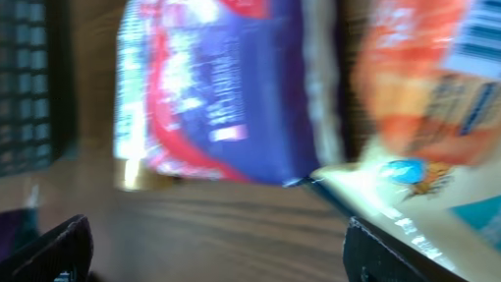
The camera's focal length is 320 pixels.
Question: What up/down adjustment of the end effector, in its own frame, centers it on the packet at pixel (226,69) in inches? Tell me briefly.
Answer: Jog 1.2 inches up.

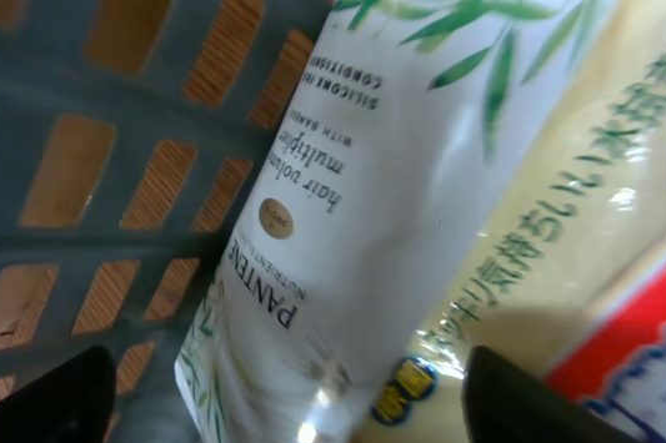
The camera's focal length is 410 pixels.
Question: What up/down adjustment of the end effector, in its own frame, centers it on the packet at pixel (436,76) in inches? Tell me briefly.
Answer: Jog 2.5 inches up.

